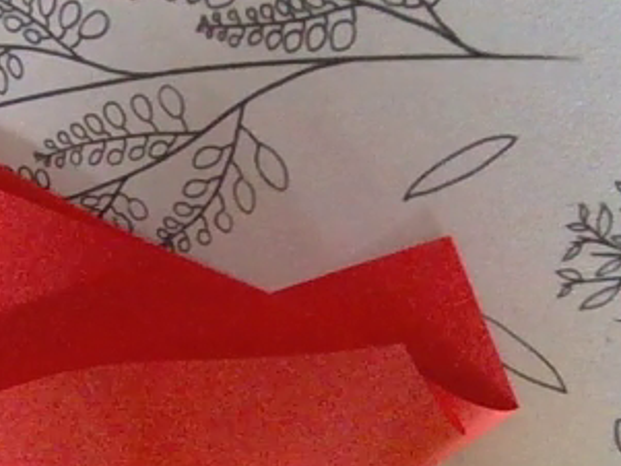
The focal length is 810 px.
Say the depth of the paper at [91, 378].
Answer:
Looks like 8.4cm.
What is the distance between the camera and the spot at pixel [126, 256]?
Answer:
About 8.4cm.
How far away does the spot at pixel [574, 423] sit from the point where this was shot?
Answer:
Maybe 8.1cm.
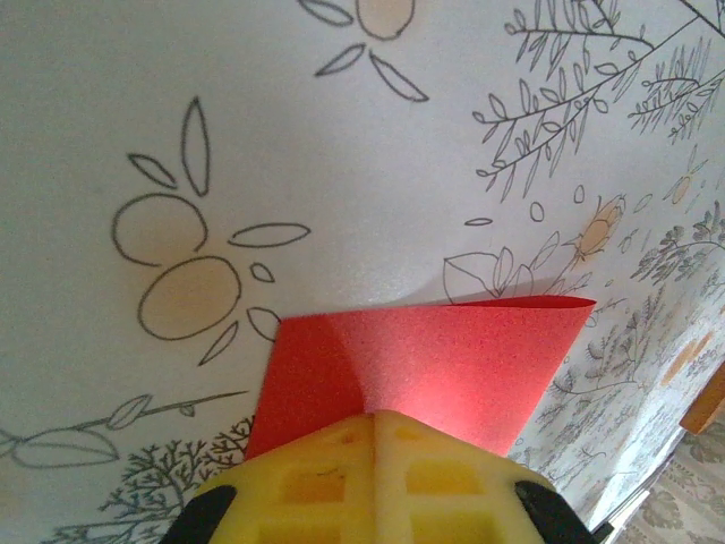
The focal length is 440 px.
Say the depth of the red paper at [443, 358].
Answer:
Looks like 9.7cm.
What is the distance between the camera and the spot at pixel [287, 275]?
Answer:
About 6.2cm.
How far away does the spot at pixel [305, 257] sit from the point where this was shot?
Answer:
Maybe 6.2cm.
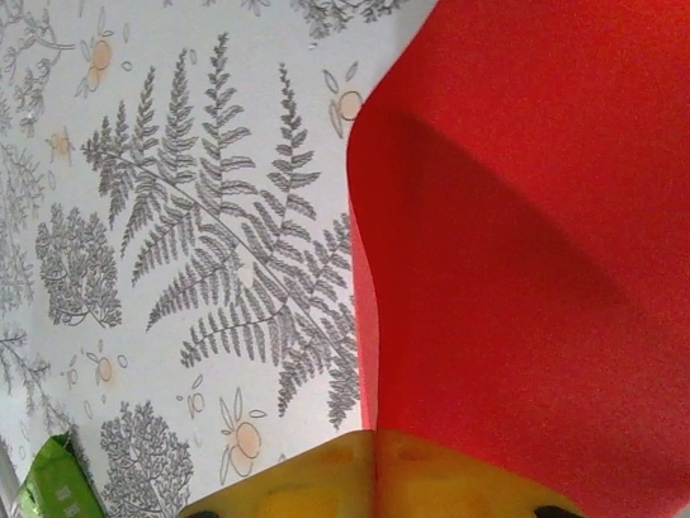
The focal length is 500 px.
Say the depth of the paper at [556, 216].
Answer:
Looks like 9.1cm.
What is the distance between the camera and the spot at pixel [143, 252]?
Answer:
About 18.0cm.
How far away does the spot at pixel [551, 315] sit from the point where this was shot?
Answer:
Maybe 9.3cm.
